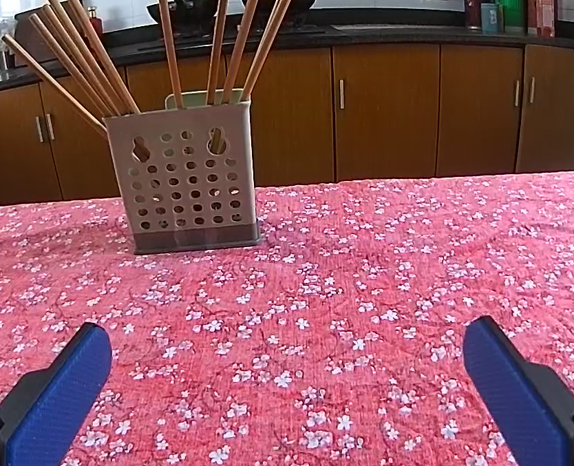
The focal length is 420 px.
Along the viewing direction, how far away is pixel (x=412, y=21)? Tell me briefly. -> From the lens, pixel (x=412, y=21) is about 189.4cm away.
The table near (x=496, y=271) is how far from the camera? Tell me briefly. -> The table near (x=496, y=271) has a depth from the camera of 35.5cm.
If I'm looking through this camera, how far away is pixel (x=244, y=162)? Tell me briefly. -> In camera coordinates, pixel (x=244, y=162) has a depth of 38.4cm.
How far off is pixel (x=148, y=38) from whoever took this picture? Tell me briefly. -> In camera coordinates, pixel (x=148, y=38) has a depth of 186.1cm.
